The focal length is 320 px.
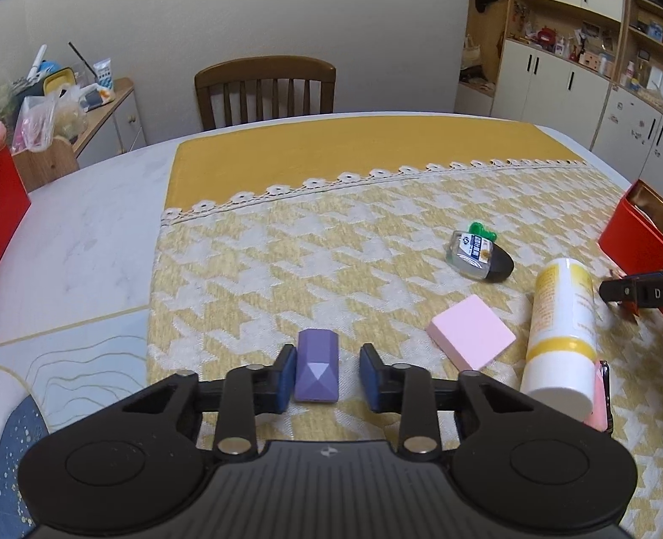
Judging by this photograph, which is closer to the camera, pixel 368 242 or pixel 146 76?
pixel 368 242

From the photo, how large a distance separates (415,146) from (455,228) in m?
0.16

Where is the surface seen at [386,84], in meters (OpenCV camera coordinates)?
(0.216, -0.721, 1.077)

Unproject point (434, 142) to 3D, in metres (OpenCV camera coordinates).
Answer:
(0.138, -0.170, 0.384)

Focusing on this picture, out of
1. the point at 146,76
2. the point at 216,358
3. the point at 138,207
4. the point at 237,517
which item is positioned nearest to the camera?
the point at 237,517

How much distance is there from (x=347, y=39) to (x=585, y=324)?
1137 millimetres

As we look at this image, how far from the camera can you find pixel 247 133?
0.38 m

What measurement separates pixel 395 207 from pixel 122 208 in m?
0.27

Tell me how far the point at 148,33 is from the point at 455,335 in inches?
42.82

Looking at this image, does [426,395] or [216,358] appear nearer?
[426,395]

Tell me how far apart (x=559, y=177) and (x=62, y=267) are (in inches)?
24.22

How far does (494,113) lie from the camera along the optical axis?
2227 millimetres

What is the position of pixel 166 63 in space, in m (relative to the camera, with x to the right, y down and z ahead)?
(-0.513, -0.649, 0.737)

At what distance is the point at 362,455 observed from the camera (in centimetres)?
5.4

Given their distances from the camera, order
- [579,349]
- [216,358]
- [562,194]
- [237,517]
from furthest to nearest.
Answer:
[562,194]
[216,358]
[579,349]
[237,517]

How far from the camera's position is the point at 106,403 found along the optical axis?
0.460 feet

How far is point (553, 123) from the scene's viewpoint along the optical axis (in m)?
1.71

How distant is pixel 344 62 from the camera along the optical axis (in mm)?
959

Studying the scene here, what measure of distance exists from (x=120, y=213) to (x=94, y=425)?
28.5 cm

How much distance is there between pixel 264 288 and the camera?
203 millimetres

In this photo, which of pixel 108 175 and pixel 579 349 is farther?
pixel 108 175

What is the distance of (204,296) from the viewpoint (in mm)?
196

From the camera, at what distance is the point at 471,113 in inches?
97.73
